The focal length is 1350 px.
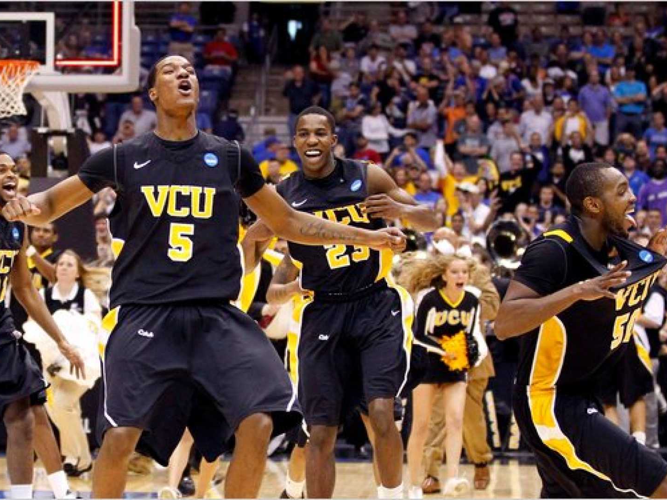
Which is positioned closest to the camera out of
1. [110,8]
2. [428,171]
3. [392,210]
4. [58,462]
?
[392,210]

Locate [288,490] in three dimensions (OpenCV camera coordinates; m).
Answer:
(-0.30, 1.64, 9.20)

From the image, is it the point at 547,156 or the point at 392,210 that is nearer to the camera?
the point at 392,210

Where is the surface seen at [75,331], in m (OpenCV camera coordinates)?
(-2.14, 0.67, 11.21)

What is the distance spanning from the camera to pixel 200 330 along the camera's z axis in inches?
224

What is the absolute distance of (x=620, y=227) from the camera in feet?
20.0

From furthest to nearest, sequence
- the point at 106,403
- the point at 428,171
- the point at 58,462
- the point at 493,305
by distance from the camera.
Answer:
the point at 428,171 → the point at 493,305 → the point at 58,462 → the point at 106,403

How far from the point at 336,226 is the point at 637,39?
16.4 meters

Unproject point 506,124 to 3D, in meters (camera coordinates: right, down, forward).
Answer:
(2.44, -1.77, 19.15)

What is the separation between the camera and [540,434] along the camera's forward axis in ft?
19.7

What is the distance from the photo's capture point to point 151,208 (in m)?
5.70

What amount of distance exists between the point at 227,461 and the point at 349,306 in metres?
5.17

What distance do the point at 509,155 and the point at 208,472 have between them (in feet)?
34.5

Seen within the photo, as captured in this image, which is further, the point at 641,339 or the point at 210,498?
the point at 641,339

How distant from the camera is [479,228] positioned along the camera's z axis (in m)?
16.0

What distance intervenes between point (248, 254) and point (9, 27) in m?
5.54

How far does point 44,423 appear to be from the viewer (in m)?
8.41

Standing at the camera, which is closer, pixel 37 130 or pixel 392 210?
pixel 392 210

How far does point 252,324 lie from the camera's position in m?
5.84

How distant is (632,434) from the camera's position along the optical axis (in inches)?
455

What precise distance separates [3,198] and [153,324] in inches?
113

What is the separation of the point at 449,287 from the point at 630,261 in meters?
5.12

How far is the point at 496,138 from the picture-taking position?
19.2m
